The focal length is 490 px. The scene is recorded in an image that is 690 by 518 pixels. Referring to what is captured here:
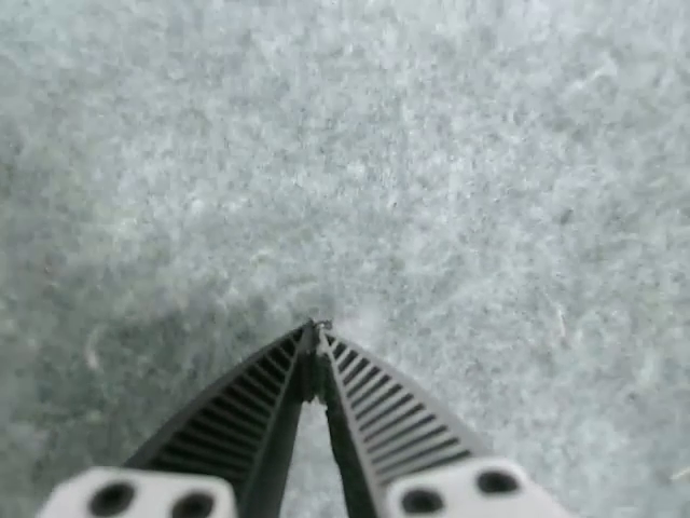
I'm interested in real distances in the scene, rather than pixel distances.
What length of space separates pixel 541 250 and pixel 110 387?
0.142 meters

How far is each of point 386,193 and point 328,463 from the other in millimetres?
87

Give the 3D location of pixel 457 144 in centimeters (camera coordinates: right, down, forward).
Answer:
(3.9, -4.0, 17.1)

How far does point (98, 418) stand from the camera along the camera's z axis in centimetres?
14.3

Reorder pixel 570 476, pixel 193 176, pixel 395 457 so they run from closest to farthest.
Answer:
pixel 395 457 → pixel 570 476 → pixel 193 176

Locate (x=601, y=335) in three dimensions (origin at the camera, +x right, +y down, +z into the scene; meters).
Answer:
(0.081, 0.024, 0.154)

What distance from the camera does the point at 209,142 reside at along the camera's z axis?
16.7 cm

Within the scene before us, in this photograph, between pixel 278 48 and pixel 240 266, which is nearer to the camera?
pixel 240 266

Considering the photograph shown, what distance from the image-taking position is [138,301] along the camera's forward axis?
0.152 m

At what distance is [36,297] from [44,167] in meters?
0.044

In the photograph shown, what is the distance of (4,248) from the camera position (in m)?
0.155

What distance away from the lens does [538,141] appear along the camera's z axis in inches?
6.78

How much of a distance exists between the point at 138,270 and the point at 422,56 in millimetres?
124

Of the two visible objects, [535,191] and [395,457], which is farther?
[535,191]

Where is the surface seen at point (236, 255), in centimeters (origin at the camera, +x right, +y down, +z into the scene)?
(-3.5, -0.1, 15.8)

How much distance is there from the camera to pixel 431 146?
6.70 inches

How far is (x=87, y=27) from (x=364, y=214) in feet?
0.403

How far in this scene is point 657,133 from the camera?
0.574 feet

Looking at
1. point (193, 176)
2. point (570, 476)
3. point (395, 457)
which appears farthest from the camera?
point (193, 176)

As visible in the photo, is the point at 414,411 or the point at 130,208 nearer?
the point at 414,411

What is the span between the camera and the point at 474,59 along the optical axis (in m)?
0.180

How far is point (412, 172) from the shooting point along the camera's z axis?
16.7 cm
